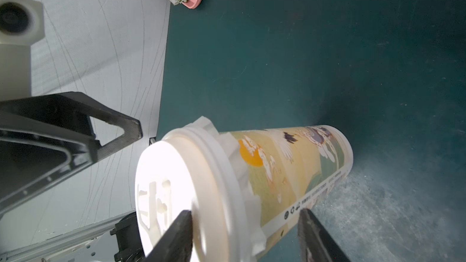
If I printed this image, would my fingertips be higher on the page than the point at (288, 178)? no
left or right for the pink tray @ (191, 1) left
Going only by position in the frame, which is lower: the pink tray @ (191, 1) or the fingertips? the fingertips
